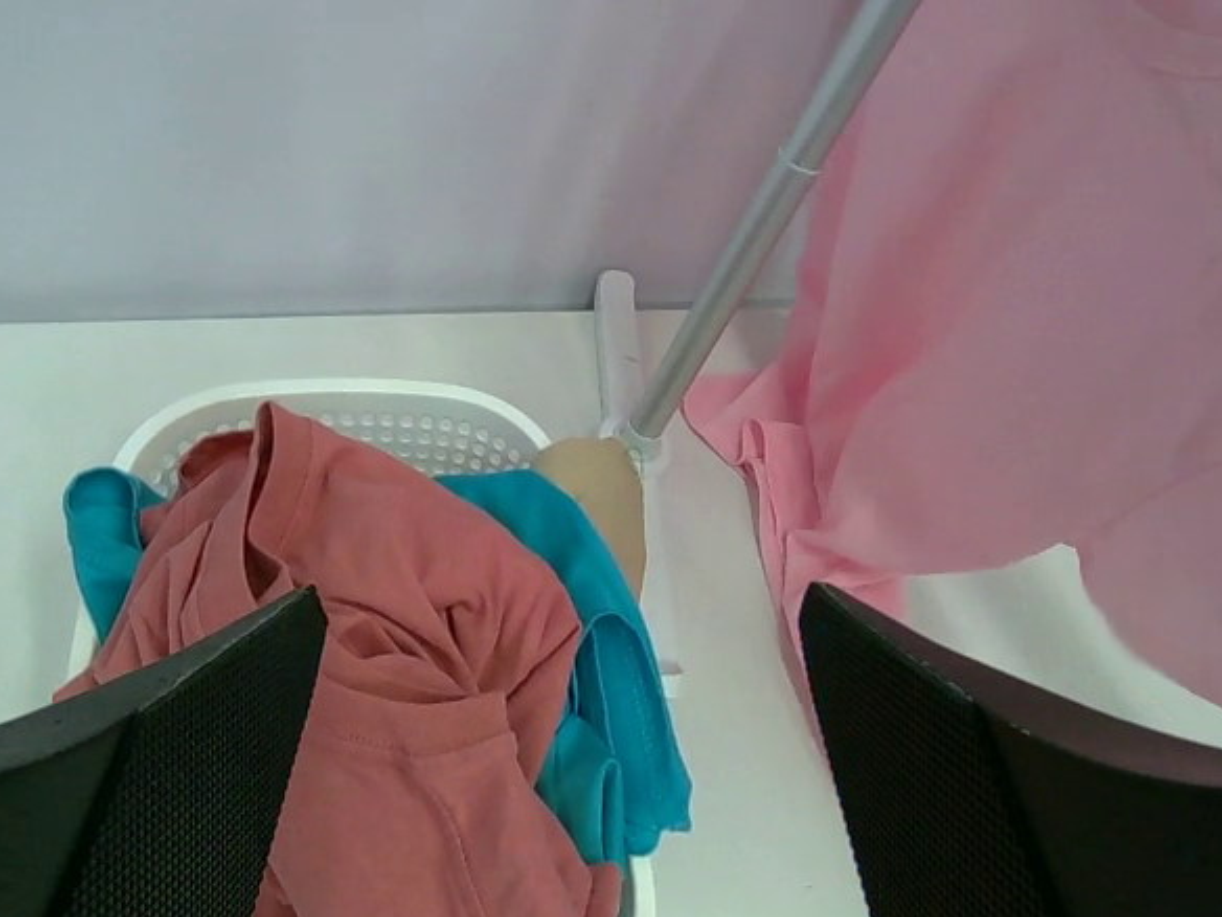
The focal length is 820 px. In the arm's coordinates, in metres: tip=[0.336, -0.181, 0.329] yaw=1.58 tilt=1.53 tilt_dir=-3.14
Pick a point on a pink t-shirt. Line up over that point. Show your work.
Pink t-shirt: pixel (1024, 315)
Spot straight below the gripper: (468, 858)
Offset right in the image ≈ 0.237 m
Offset up in the image ≈ 0.228 m
Image right, in the arm's axes = (cos(yaw), sin(yaw)) = (cos(1.58), sin(1.58)) = (-0.009, 1.000)
Image up, in the arm's axes = (-sin(yaw), cos(yaw)) = (-1.000, -0.009)
Move = offset right × image right + offset up × image up = 0.237 × (-0.009, 1.000) + 0.228 × (-1.000, -0.009) = (-0.230, 0.235) m
Goal = tip + move = (0.336, -0.181) + (-0.230, 0.235) = (0.106, 0.054) m
Distance to move = √((-0.230)² + 0.235²) = 0.329 m
Already lined up (within 0.02 m)? 0.329 ≥ 0.02, so no
